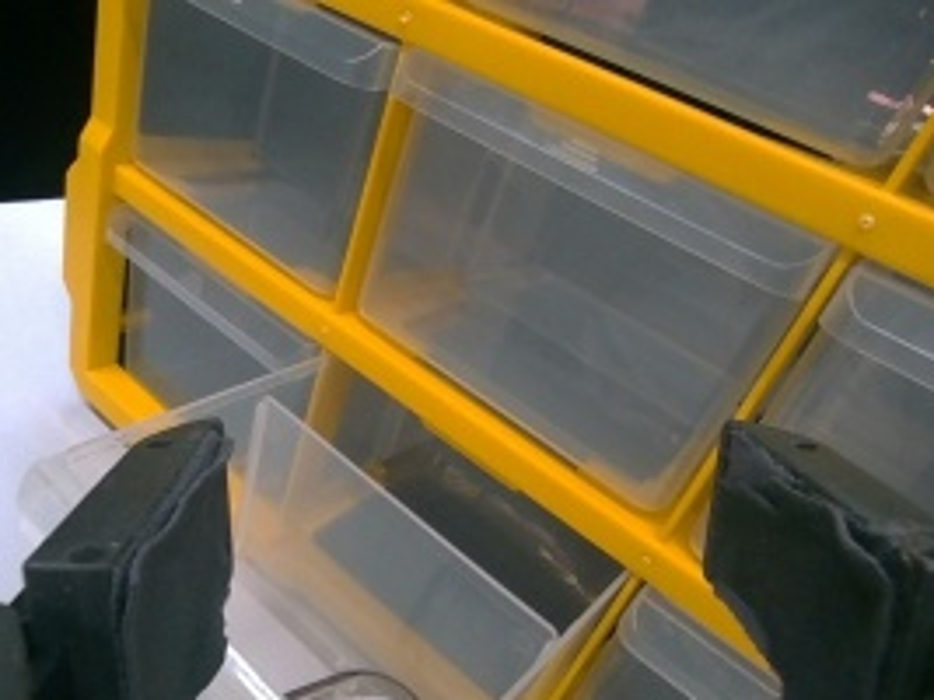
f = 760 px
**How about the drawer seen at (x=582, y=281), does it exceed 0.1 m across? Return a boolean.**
False

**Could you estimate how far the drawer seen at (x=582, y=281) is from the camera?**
0.19 m

